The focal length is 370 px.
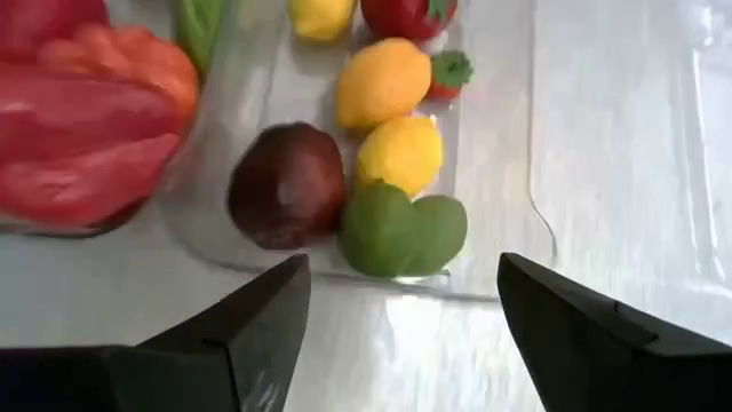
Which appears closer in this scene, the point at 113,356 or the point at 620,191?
the point at 113,356

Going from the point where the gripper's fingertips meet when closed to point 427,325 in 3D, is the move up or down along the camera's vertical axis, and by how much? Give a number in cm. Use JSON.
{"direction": "down", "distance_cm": 6.6}

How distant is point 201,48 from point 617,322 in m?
0.286

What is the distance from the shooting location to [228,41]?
28.9 cm

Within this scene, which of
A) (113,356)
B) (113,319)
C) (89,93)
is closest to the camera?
(113,356)

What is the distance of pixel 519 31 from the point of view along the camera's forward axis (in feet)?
1.123

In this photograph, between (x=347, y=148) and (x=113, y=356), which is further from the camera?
(x=347, y=148)

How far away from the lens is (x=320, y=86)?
29.4 centimetres

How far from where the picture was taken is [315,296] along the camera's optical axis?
25.7cm

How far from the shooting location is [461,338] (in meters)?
0.268

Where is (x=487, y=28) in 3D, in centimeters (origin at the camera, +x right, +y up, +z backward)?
(10.9, 16.4, -33.6)

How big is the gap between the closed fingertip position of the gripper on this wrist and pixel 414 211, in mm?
124

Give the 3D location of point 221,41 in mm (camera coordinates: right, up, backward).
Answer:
(-115, 130, -288)

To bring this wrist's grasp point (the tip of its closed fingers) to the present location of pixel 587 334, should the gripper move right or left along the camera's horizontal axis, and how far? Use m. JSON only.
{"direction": "right", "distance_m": 0.030}

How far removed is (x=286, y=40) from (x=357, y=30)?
6.0 centimetres

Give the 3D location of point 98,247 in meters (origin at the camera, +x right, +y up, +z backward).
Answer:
(-0.177, -0.026, -0.241)

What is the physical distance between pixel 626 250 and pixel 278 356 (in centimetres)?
32.8

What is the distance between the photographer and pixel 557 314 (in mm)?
77

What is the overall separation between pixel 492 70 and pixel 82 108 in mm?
298

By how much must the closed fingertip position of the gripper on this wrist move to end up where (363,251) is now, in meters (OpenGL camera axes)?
(-0.013, -0.007, -0.106)

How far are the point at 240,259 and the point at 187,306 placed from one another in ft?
0.146

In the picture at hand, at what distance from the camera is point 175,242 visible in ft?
0.819

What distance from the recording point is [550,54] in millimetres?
342

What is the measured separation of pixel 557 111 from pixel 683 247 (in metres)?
0.160

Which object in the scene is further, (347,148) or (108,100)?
(347,148)

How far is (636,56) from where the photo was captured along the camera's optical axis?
36.0cm

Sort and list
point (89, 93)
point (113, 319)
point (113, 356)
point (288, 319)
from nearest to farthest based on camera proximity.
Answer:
point (113, 356) < point (288, 319) < point (89, 93) < point (113, 319)
